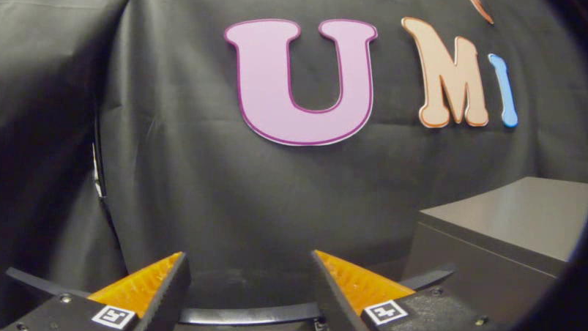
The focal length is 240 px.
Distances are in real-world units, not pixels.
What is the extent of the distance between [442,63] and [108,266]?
0.820 m

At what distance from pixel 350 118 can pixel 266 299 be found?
0.455m

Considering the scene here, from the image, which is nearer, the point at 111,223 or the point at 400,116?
the point at 111,223

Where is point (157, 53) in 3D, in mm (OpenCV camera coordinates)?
(-252, -248, 356)

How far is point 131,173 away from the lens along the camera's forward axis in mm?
326

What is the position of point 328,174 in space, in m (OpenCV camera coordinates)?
(0.064, 0.019, 0.437)

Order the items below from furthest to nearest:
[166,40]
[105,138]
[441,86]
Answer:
[441,86], [166,40], [105,138]

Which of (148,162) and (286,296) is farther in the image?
(286,296)

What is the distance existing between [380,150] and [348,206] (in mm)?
136

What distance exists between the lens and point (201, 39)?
0.380 m

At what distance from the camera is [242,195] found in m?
0.417

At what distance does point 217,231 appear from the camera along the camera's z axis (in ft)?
1.349

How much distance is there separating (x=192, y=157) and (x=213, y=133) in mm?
61

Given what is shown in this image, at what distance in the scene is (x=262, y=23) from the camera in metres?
0.384

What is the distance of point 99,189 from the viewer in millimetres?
311

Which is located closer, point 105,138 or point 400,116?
point 105,138

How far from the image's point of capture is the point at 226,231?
1.363 feet

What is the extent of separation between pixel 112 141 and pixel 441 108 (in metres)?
0.633

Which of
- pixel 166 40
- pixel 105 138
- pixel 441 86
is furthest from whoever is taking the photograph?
pixel 441 86

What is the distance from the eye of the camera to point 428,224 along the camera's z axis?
221 mm

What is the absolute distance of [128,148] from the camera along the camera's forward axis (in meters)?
0.322

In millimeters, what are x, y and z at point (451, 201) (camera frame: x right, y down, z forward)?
(397, 100, 498)

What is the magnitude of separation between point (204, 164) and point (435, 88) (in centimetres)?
49.7
